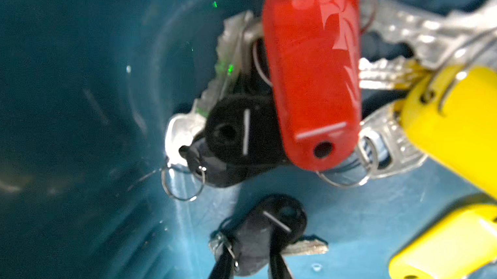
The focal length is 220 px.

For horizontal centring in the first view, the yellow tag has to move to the left.
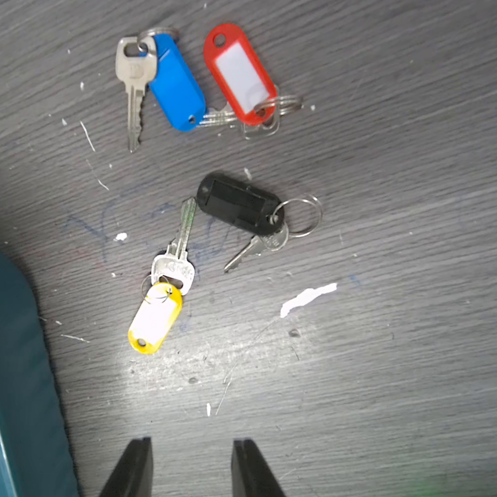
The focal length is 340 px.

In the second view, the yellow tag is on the left.
